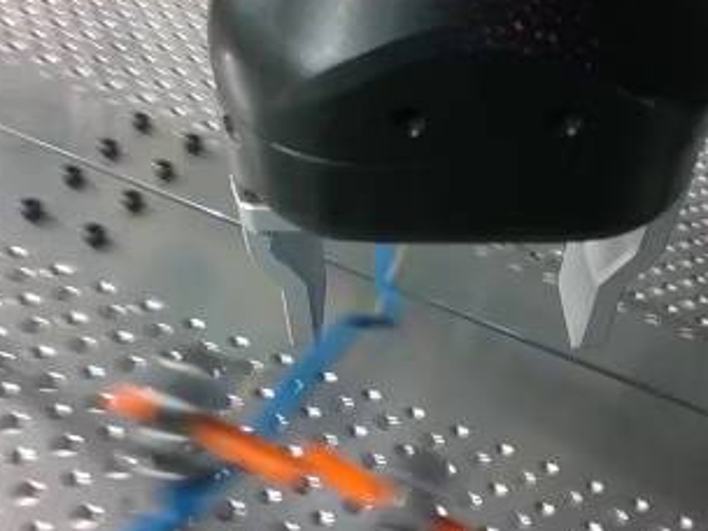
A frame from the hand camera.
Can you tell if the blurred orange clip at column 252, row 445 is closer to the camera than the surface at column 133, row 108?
yes
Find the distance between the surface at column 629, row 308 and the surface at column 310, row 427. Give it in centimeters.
My estimate is 20 centimeters.
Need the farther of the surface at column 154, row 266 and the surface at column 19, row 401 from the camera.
The surface at column 154, row 266 is more distant.
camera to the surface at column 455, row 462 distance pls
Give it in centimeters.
That's 28 centimeters.
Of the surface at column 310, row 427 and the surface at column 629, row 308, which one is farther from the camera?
The surface at column 629, row 308.
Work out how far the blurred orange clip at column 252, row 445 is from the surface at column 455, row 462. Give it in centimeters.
Roughly 8 centimeters in a straight line.
